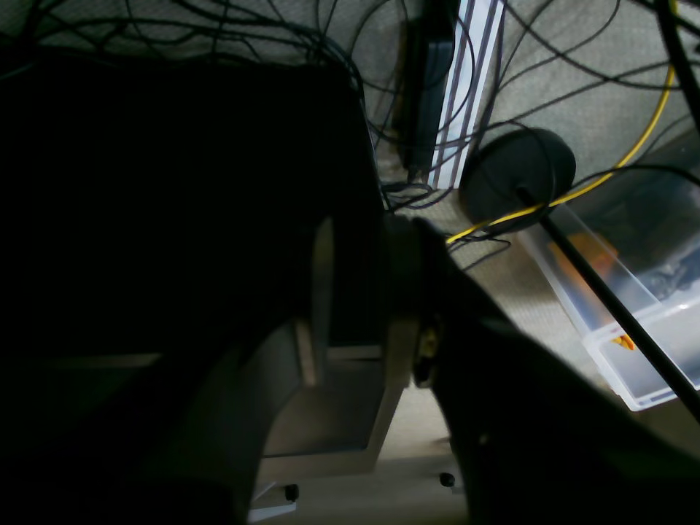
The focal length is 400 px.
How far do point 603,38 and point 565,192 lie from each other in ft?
0.908

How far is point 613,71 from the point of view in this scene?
0.644 meters

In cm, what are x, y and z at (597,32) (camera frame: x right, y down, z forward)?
(39.0, -36.2, 60.6)

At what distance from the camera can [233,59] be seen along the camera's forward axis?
573 mm

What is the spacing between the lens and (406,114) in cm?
64.7

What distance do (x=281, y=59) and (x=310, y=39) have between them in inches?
1.98

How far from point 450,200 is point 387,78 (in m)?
0.271

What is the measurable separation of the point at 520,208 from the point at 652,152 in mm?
272

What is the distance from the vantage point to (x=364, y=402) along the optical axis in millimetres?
293

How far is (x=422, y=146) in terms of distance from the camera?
0.678 m

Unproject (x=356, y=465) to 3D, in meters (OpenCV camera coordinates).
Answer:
(0.006, 0.188, 0.364)

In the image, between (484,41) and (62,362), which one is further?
(484,41)

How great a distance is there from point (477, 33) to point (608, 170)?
400 mm

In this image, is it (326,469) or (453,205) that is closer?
(326,469)

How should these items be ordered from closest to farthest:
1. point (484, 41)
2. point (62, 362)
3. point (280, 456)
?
point (62, 362)
point (280, 456)
point (484, 41)

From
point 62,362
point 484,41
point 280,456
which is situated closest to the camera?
point 62,362

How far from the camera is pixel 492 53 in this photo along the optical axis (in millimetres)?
604

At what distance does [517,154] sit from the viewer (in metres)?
0.724

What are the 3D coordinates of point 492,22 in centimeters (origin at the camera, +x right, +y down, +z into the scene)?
(21.0, -35.3, 57.4)

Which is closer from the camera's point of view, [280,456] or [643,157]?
[280,456]

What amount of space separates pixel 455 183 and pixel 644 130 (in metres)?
0.364

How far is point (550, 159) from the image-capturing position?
28.87 inches

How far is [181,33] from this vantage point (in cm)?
54.6
